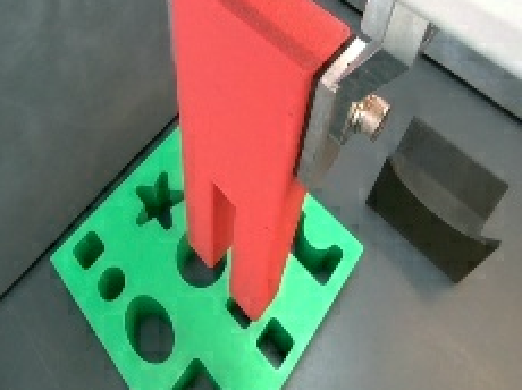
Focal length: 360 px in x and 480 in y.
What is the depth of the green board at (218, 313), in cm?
33.5
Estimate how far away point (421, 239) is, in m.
0.40
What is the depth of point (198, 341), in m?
0.32
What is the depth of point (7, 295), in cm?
39.3
